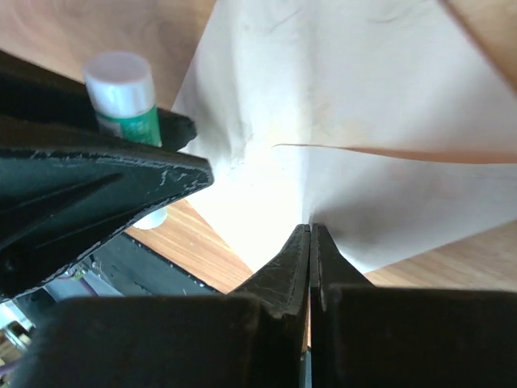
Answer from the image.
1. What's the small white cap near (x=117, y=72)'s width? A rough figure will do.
19 mm
